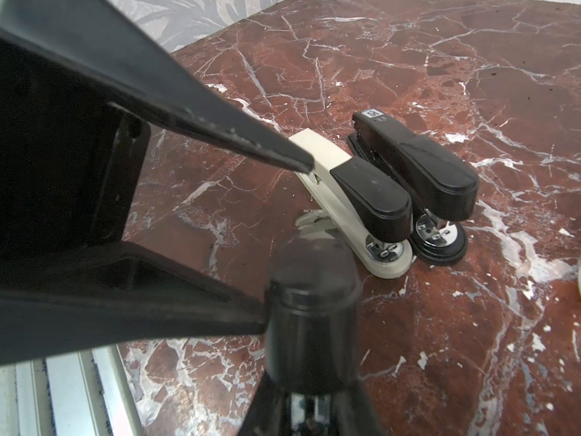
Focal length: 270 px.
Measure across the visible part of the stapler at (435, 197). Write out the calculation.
Actual size ~ 12.3 cm
Edge pixels: (383, 113), (466, 247)
Size in the image = sqrt((466 - 383)**2 + (247 - 113)**2) = 158 px
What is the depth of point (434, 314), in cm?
17.7
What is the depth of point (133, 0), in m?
0.522
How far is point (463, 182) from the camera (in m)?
0.162
